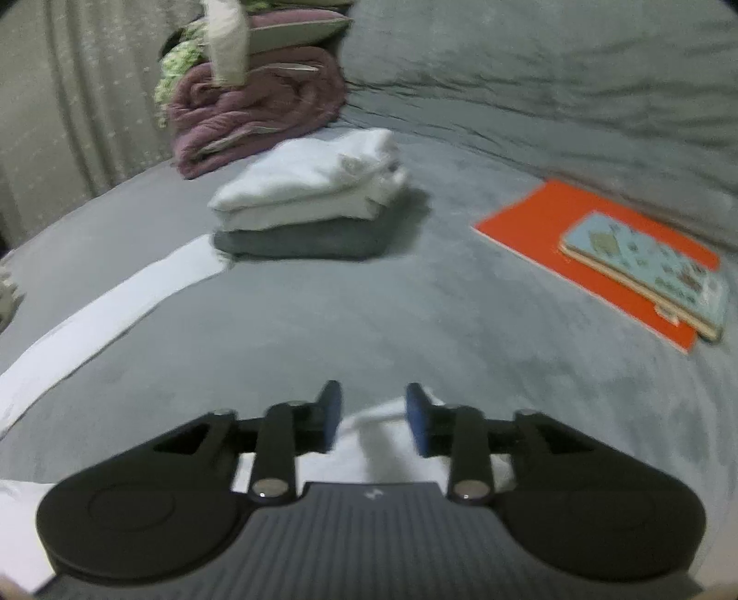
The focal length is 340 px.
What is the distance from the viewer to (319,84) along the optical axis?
799 millimetres

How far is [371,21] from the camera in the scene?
2.091ft

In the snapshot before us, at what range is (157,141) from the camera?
1740mm

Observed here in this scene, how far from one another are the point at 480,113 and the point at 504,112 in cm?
4.8

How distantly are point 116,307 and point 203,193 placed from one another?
36.3cm

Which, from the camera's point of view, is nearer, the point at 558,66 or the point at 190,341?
the point at 190,341

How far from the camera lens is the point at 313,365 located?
22.5 centimetres

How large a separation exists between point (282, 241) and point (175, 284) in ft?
0.454

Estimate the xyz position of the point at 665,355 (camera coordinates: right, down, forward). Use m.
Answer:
(0.202, 0.034, 0.171)

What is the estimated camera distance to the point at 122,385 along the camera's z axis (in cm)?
23.1

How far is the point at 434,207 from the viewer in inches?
14.56

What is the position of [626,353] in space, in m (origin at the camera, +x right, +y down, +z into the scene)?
(0.169, 0.031, 0.181)

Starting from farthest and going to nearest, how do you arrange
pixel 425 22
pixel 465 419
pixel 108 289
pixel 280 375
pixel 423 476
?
1. pixel 425 22
2. pixel 108 289
3. pixel 280 375
4. pixel 423 476
5. pixel 465 419

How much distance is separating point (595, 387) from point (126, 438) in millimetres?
317

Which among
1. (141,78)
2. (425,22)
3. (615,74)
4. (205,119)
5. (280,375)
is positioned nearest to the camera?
(280,375)

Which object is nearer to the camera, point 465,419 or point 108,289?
point 465,419

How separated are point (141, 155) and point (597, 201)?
95.36 inches

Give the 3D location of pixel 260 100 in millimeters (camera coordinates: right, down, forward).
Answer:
(-292, -539, 754)

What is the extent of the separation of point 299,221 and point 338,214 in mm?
40

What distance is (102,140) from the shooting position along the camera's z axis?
1.495 m

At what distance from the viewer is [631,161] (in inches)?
11.26

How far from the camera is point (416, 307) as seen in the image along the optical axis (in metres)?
0.253

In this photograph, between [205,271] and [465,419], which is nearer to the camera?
[465,419]
